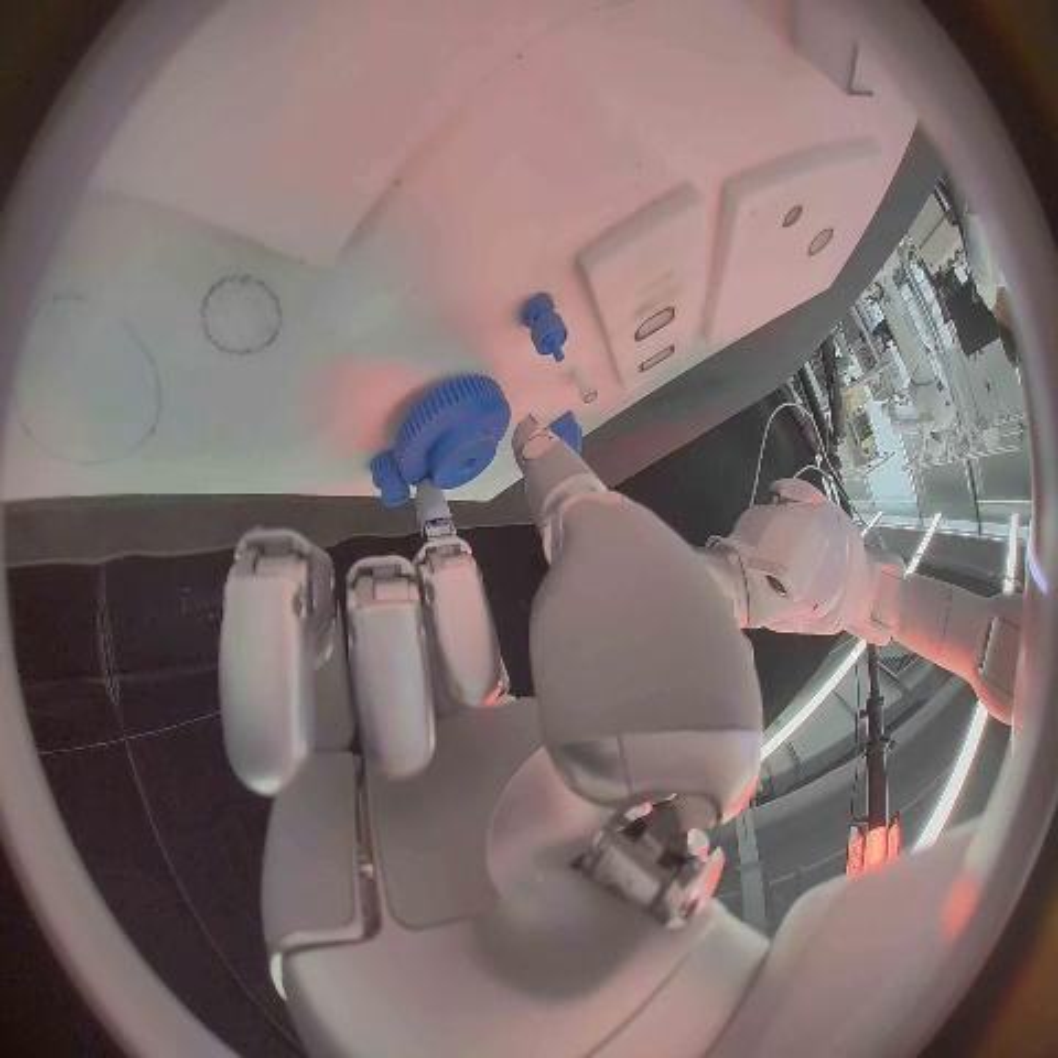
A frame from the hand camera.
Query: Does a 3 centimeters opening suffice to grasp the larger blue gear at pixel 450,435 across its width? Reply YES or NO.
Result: NO
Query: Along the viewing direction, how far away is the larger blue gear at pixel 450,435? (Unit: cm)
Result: 13.2 centimeters
